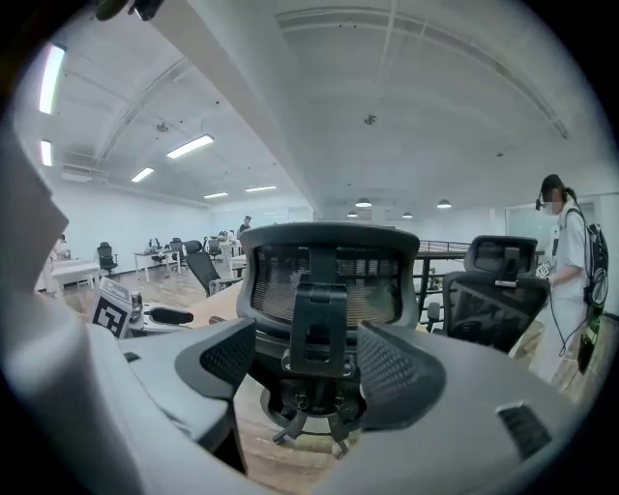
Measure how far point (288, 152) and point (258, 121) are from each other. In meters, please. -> 0.60 m
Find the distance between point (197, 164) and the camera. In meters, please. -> 3.40 m
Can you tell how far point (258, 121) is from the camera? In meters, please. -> 0.96 m
